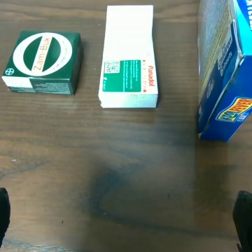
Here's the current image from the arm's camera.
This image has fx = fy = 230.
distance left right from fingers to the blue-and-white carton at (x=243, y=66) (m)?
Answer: I'd say 0.065 meters right.
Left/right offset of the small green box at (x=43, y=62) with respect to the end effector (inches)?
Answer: Should be 2.9 inches left.
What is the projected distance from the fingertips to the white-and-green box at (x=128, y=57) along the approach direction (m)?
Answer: About 0.145 meters, forward only.
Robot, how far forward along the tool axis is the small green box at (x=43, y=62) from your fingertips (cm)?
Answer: 14.3 centimeters more.
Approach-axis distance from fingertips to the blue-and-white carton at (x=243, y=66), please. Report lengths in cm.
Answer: 5.0 centimeters along the approach axis.
